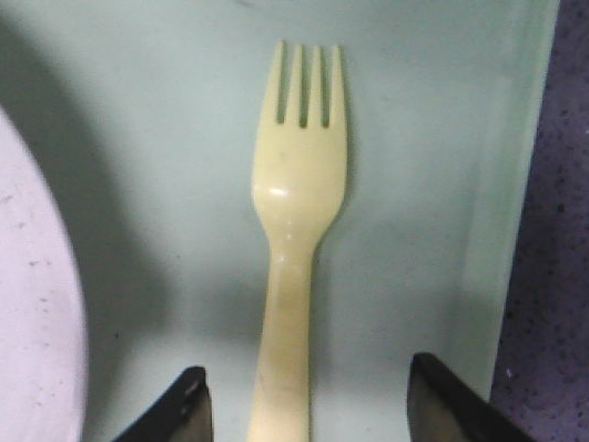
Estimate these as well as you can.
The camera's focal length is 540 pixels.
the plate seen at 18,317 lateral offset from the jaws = Left: 8.3 cm.
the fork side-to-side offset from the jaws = Left: 0.4 cm.
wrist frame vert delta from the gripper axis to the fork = Up: 4.5 cm.
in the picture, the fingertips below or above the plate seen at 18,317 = Below.
